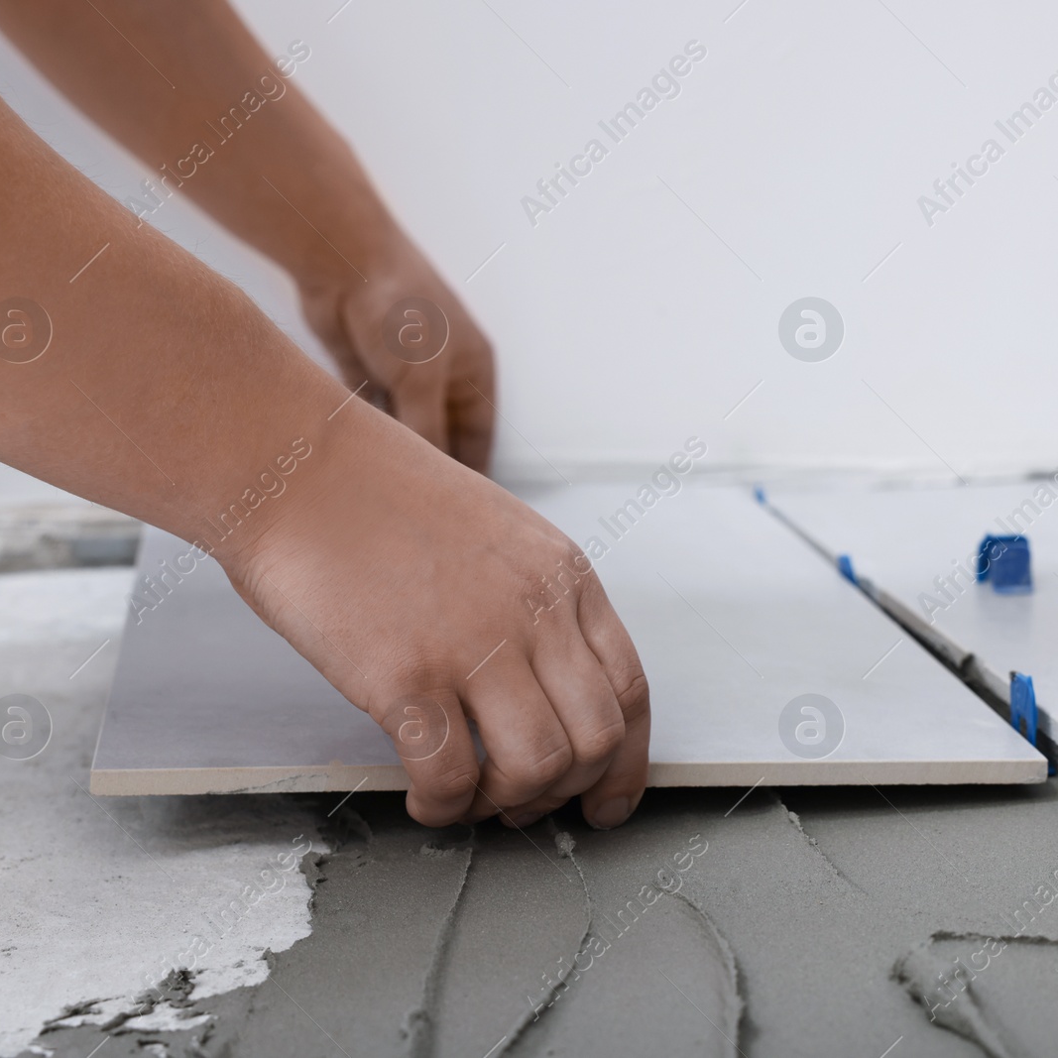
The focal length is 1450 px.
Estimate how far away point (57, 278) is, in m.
0.346
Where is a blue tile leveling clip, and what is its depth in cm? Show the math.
Location: (1025, 709)
Edge pixels: (1015, 673), (1049, 772)
Size in the image = sqrt((1049 - 1015)^2 + (772 - 673)^2) = 105 px
Actual size ≈ 3.3 cm
Depth = focal length * actual size / size in the image = 1450 * 3.3 / 105 = 45.6 cm
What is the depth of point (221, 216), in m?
0.634
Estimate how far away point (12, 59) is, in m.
0.597
